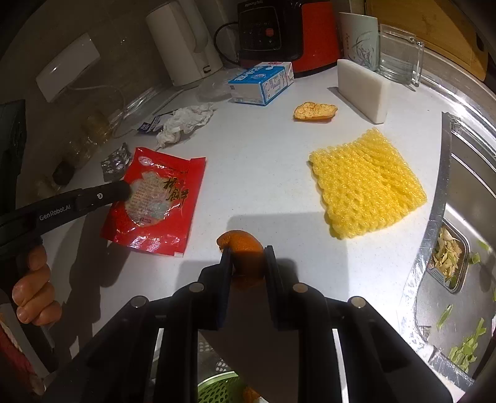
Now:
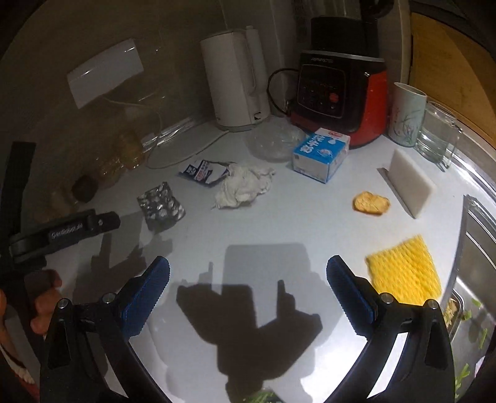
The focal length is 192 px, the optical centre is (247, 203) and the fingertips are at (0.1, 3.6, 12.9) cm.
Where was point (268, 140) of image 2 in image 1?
[211, 84]
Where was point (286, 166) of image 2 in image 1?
[229, 101]
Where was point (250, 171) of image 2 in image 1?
[188, 109]
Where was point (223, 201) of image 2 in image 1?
[163, 138]
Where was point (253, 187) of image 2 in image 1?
[186, 118]
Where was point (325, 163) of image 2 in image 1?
[257, 83]
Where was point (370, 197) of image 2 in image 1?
[313, 107]
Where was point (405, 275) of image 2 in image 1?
[363, 173]
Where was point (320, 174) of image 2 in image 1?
[257, 97]
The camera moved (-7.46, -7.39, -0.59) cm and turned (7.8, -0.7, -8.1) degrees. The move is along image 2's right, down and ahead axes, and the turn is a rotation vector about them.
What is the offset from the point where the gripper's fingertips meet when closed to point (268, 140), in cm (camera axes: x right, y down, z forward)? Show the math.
Same point in image 1: (211, 84)
Lens distortion: too large to triangulate
Estimated depth ≈ 34.6 cm
Right of the camera ≈ 3.9 cm
Down from the camera ≈ -11.9 cm
Offset = (right, down, depth) - fingertips = (3.9, -11.9, 34.6) - (0.1, 3.6, 12.9) = (3.8, -15.5, 21.7) cm
Is that point where the fingertips would close? no
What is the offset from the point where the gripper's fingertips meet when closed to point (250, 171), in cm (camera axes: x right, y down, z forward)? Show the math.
Same point in image 1: (188, 109)
Lens distortion: too large to triangulate
Estimated depth ≈ 30.1 cm
Right of the camera ≈ 0.4 cm
Down from the camera ≈ -5.2 cm
Offset = (right, down, depth) - fingertips = (0.4, -5.2, 30.1) - (0.1, 3.6, 12.9) = (0.3, -8.8, 17.2) cm
Is that point where the fingertips would close? no
